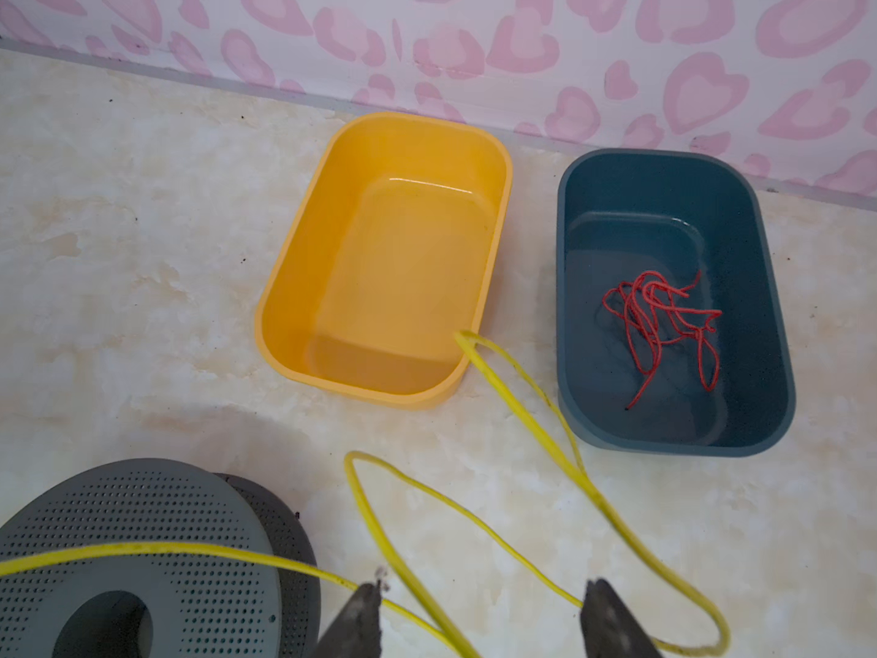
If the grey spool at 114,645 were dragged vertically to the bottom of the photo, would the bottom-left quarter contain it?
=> yes
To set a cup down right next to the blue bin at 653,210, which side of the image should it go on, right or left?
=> right
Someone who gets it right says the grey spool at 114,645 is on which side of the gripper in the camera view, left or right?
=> left
